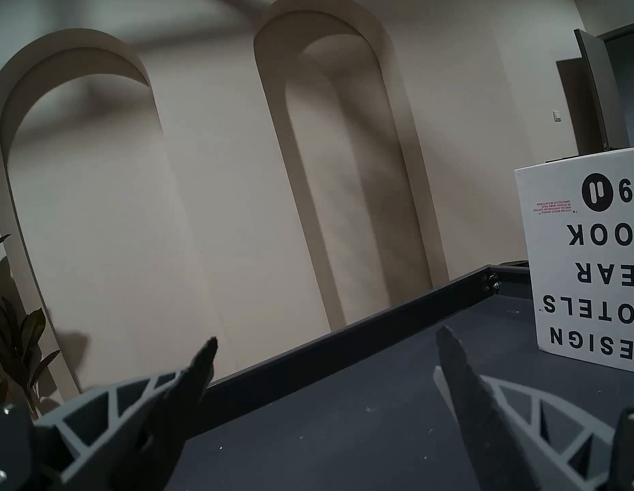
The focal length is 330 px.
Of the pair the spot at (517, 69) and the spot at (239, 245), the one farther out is the spot at (517, 69).
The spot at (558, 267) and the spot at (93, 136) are 1.9 m apart.
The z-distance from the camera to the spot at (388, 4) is 1.8 m.
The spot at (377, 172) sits 2.0 m from the camera.
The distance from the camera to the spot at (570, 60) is 2.6 m.
